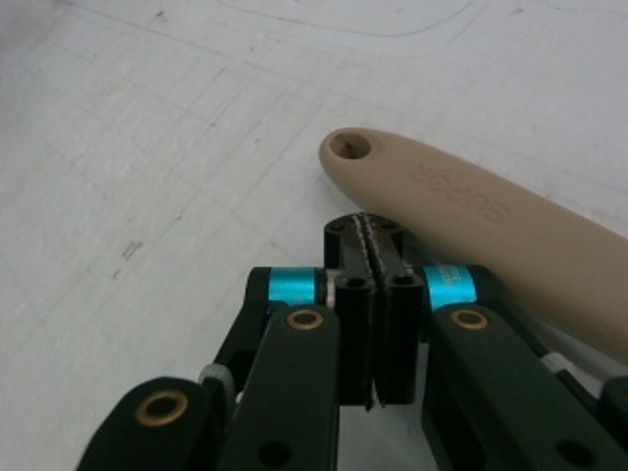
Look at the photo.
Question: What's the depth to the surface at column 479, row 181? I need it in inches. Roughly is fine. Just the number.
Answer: 3

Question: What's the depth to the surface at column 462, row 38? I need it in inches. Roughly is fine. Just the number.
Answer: 5

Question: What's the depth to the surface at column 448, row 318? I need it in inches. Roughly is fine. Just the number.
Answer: 3

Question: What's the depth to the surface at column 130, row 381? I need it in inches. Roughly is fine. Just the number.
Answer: 5

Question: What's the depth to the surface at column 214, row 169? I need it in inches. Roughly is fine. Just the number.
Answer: 6

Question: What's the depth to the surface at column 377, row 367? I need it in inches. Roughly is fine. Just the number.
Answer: 3

